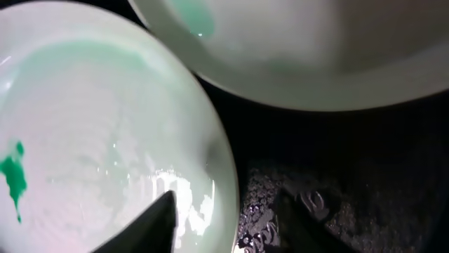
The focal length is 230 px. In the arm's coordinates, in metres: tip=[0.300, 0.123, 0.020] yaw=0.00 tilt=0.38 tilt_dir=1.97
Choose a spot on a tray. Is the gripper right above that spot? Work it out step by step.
Tray: pixel (351, 154)
Spot straight below the gripper: (227, 195)
Offset right in the image ≈ 0.058 m
Offset up in the image ≈ 0.020 m
Image right, in the arm's axes = (cos(yaw), sin(yaw)) = (cos(0.00), sin(0.00)) = (1.000, 0.000)
Image up, in the arm's axes = (-sin(yaw), cos(yaw)) = (0.000, 1.000)
Move = offset right * image right + offset up * image up = 0.058 * (1.000, 0.000) + 0.020 * (0.000, 1.000) = (0.058, 0.020) m
Target = tip + move = (0.300, 0.123) + (0.058, 0.020) = (0.358, 0.143) m
Length of the move = sqrt(0.058^2 + 0.020^2) = 0.061 m
Lined up (within 0.02 m)? 0.061 >= 0.02, so no
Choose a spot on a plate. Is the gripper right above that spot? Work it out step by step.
Plate: pixel (91, 126)
Spot straight below the gripper: (227, 195)
Offset right in the image ≈ -0.076 m
Offset up in the image ≈ 0.031 m
Image right, in the arm's axes = (cos(yaw), sin(yaw)) = (cos(0.00), sin(0.00)) = (1.000, 0.000)
Image up, in the arm's axes = (-sin(yaw), cos(yaw)) = (0.000, 1.000)
Move = offset right * image right + offset up * image up = -0.076 * (1.000, 0.000) + 0.031 * (0.000, 1.000) = (-0.076, 0.031) m
Target = tip + move = (0.300, 0.123) + (-0.076, 0.031) = (0.224, 0.154) m
Length of the move = sqrt((-0.076)^2 + 0.031^2) = 0.082 m
Lined up (within 0.02 m)? 0.082 >= 0.02, so no
